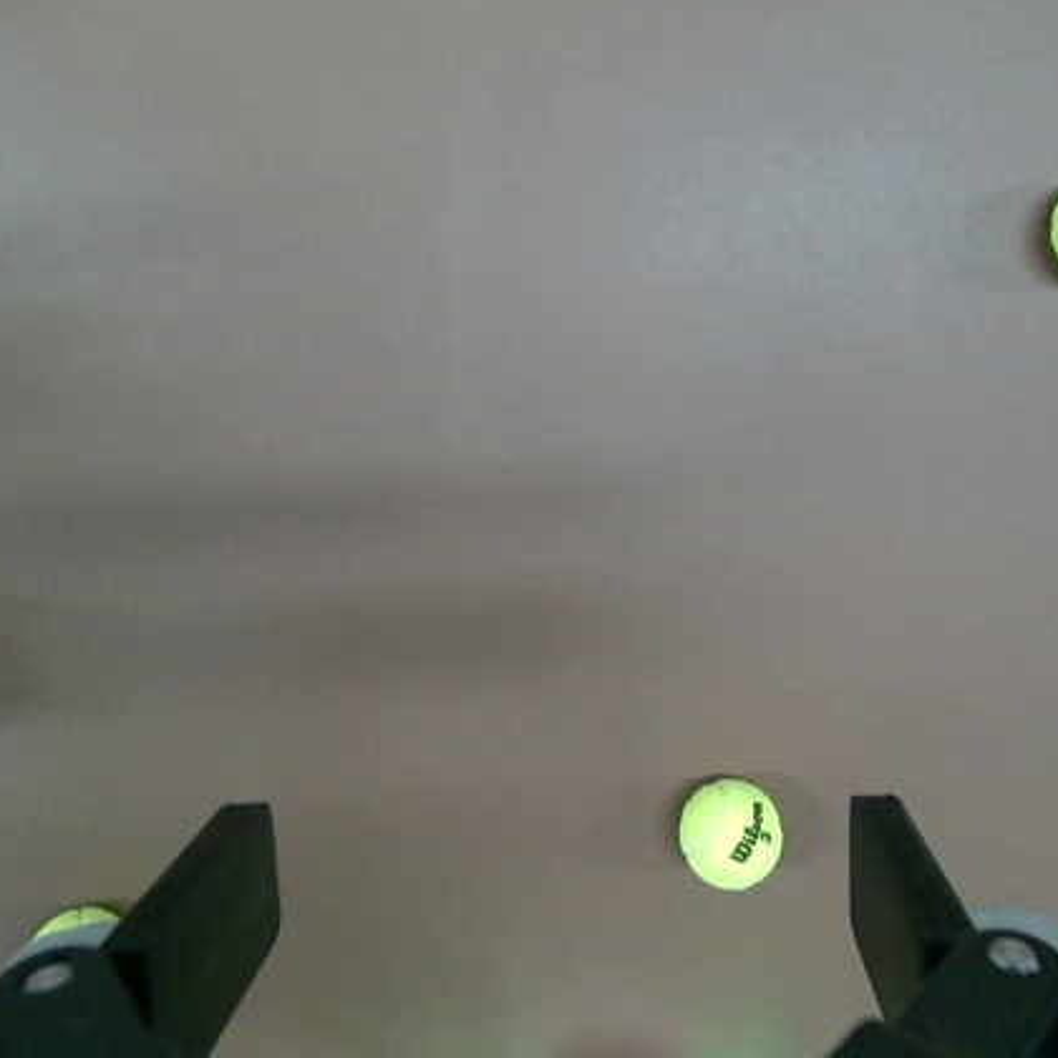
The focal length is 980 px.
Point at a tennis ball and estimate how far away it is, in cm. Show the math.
Location: (731, 837)
Edges: (707, 784), (756, 883)
Size in the image = sqrt((756 - 707)^2 + (883 - 784)^2) = 110 px
Actual size: about 6.8 cm
Distance = focal length * actual size / size in the image = 980 * 6.8 / 110 = 60.6 cm
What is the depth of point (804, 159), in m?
0.619
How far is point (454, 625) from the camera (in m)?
0.668
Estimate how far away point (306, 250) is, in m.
0.636
